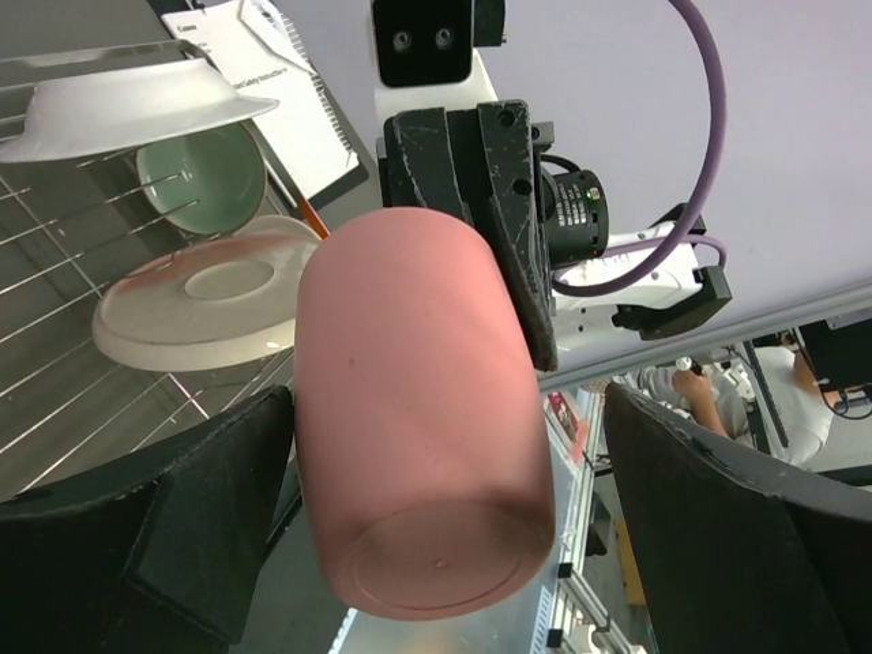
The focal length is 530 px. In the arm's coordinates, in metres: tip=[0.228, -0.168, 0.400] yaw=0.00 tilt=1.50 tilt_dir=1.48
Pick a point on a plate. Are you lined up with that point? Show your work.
Plate: pixel (116, 109)
Spot straight below the gripper: (446, 396)
Gap right in the image ≈ -0.083 m
Gap up in the image ≈ 0.238 m
Image right, in the arm's axes = (cos(yaw), sin(yaw)) = (cos(0.00), sin(0.00)) = (1.000, 0.000)
Image up, in the arm's axes = (-sin(yaw), cos(yaw)) = (0.000, 1.000)
Move = gap right × image right + gap up × image up = -0.083 × (1.000, 0.000) + 0.238 × (0.000, 1.000) = (-0.083, 0.238) m
Target = tip + move = (0.228, -0.168) + (-0.083, 0.238) = (0.145, 0.070) m
Length of the move = √((-0.083)² + 0.238²) = 0.252 m
Lined up (within 0.02 m)? 0.252 ≥ 0.02, so no
